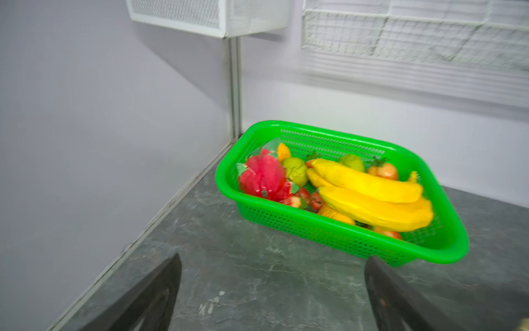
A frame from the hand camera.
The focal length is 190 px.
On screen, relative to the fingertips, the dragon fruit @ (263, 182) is higher.
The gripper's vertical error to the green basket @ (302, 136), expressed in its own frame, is 64 mm down.
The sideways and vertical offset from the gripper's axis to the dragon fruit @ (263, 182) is 3 mm to the left and 76 mm down.
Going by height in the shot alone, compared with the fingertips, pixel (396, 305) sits lower.
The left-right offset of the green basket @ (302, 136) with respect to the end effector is 91 mm to the right.
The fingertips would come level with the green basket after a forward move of 379 mm.
